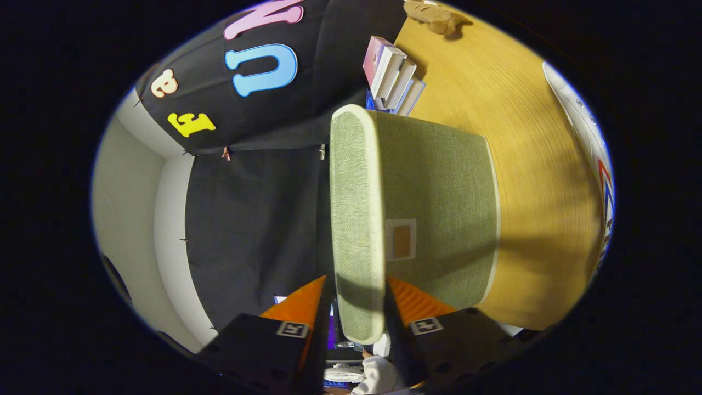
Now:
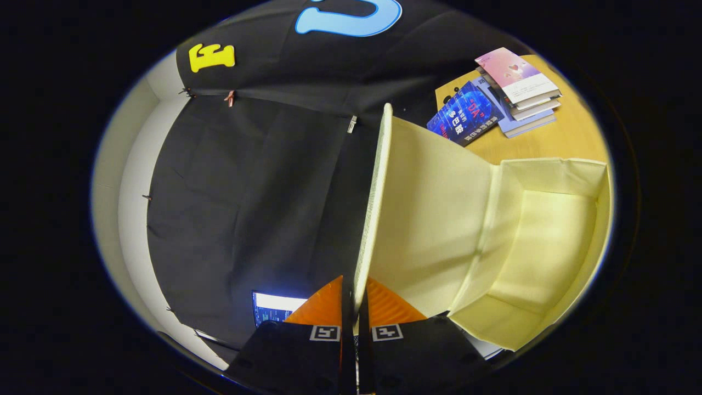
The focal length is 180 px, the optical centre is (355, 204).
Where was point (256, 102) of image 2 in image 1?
[247, 153]
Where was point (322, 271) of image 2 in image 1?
[329, 275]
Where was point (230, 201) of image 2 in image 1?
[247, 230]
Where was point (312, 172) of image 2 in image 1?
[302, 197]
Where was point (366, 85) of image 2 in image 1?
[318, 118]
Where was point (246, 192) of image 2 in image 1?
[258, 222]
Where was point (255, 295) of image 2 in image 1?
[276, 298]
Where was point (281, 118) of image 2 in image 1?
[268, 161]
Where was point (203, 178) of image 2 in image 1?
[223, 217]
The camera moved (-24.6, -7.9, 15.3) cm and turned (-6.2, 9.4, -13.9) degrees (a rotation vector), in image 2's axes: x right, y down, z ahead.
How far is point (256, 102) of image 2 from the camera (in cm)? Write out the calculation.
Same point in image 1: (247, 153)
Lens distortion: too large to triangulate
Depth ≈ 69.3 cm
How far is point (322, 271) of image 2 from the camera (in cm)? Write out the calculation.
Same point in image 1: (329, 275)
Lens distortion: too large to triangulate
Depth ≈ 83.2 cm
